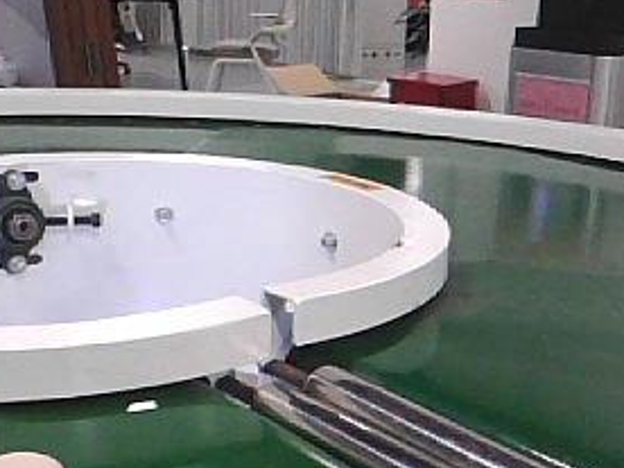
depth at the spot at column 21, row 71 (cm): 226.7
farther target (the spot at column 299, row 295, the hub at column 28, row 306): hub at column 28, row 306
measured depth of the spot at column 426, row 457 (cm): 59.0
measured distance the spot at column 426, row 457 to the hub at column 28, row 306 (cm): 67.3
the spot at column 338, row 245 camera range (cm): 108.1
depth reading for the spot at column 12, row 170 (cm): 113.4
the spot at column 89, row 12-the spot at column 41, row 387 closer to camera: spot at column 41, row 387
